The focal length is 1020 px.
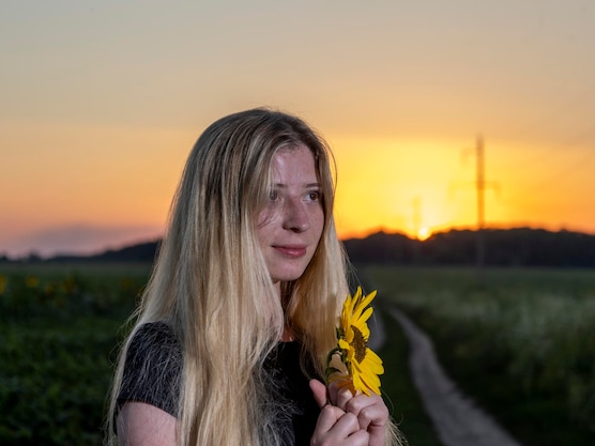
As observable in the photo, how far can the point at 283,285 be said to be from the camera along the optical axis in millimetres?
2840

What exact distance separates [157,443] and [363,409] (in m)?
0.47

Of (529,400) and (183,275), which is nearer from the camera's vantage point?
(183,275)

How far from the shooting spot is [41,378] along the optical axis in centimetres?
850

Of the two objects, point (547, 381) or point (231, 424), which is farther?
point (547, 381)

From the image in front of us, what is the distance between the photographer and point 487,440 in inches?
446

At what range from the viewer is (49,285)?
2113cm

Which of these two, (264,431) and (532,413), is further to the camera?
(532,413)

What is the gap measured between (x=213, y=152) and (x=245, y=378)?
0.55m

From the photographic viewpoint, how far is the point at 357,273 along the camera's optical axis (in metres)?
3.58

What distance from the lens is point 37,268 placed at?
3009 inches

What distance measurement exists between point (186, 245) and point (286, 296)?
50 centimetres

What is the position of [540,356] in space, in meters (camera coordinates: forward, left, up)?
(14.11, -3.36, -1.85)

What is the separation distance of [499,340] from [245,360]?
1572cm

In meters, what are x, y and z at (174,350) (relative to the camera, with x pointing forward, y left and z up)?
(2.33, 0.28, -0.29)

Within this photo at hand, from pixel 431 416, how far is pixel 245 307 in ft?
36.3

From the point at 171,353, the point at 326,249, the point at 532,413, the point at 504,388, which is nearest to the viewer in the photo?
the point at 171,353

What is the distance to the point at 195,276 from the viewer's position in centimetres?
239

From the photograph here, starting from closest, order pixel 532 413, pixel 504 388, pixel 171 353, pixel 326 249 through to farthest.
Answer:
1. pixel 171 353
2. pixel 326 249
3. pixel 532 413
4. pixel 504 388

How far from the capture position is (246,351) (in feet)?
7.99

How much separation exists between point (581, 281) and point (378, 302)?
12.5 m

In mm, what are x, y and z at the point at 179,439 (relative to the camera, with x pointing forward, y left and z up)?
(2256, 262, -479)

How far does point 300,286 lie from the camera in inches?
111
